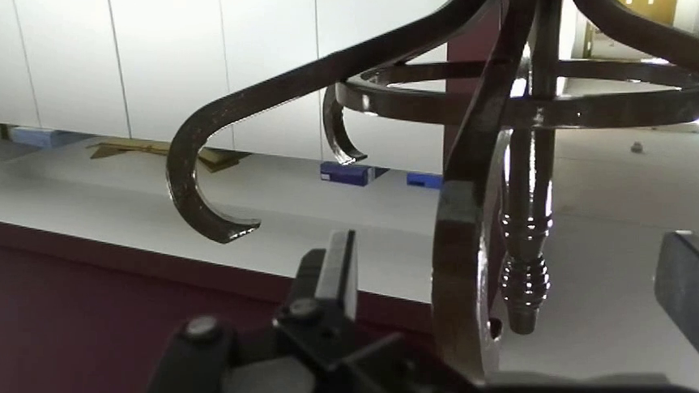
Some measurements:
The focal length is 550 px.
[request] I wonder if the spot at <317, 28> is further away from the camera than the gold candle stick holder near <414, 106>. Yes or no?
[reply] No gold candle stick holder in this image
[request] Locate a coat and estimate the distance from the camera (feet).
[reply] Coat not found
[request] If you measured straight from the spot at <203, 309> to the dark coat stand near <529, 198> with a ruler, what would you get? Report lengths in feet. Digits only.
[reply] 7.1
